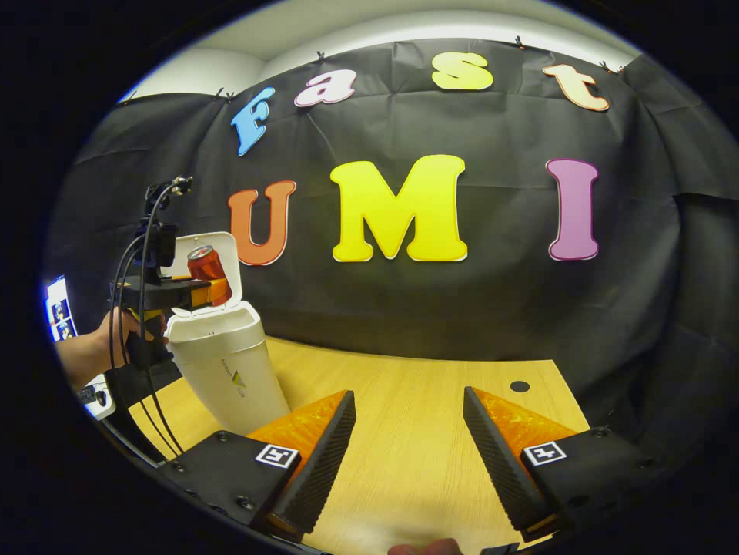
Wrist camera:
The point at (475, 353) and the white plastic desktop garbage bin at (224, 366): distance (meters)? approx. 0.652 meters
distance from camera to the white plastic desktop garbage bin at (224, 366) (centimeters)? approx. 36.1 centimeters
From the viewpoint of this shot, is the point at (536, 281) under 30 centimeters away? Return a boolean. false
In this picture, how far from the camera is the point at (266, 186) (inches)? approx. 27.9 inches
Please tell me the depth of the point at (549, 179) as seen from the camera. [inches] approx. 17.7 inches
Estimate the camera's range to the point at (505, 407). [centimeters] approx. 9.9 centimeters
